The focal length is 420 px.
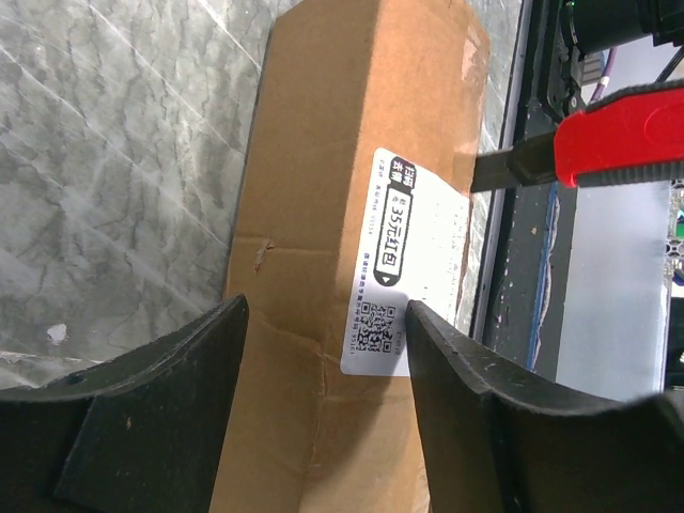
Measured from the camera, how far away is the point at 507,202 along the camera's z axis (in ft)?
1.16

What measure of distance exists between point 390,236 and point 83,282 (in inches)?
4.38

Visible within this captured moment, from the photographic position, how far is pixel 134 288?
0.528 feet

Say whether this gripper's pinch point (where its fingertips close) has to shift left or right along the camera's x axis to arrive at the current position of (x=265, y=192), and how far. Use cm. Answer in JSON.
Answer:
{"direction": "left", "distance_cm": 2.4}

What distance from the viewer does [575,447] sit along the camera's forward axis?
4.7 cm

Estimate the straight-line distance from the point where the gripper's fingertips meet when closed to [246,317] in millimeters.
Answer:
29

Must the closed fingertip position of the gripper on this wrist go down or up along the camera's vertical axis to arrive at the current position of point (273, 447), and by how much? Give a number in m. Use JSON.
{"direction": "down", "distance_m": 0.044}

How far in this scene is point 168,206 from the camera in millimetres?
169

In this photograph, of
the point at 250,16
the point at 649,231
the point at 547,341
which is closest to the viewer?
the point at 250,16

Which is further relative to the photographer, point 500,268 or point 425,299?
point 500,268

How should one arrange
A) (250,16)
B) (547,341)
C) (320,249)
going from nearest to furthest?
1. (320,249)
2. (250,16)
3. (547,341)

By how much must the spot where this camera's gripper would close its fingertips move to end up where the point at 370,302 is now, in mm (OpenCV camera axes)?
(16, -4, -14)

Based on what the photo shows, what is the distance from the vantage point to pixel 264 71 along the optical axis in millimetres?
187

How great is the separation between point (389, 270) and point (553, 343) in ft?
1.06

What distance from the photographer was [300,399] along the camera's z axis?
0.430 feet

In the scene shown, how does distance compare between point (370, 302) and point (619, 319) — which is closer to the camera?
point (370, 302)

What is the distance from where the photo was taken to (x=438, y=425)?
0.321ft

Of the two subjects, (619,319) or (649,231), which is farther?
(649,231)

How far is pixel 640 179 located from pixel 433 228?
0.07 meters

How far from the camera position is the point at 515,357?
355 mm

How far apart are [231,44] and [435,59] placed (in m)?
0.09

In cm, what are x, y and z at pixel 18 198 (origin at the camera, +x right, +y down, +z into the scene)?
(-10.7, -2.0, 13.7)

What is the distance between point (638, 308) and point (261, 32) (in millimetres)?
641

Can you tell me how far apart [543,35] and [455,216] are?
0.31 m

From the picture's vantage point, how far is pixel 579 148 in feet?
0.49

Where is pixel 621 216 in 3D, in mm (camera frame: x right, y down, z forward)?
(366, -56, 539)

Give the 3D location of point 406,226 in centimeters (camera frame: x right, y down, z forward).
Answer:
(2.3, -1.2, 14.6)
